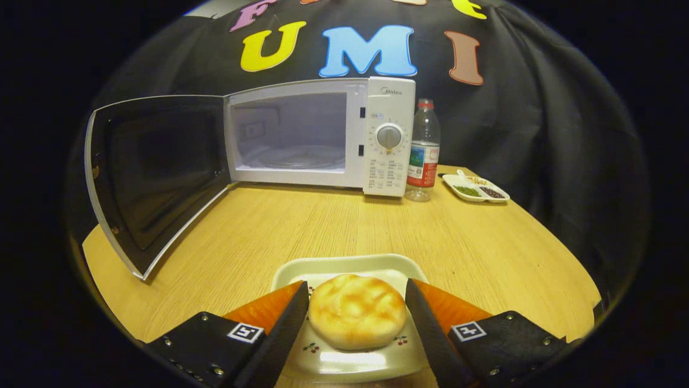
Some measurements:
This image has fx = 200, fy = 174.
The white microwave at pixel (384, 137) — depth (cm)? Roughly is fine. 31 centimeters
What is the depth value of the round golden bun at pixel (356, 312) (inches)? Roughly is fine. 4 inches
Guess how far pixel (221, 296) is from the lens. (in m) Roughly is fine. 0.17 meters
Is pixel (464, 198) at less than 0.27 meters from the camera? no
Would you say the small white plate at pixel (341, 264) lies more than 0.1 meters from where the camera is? yes
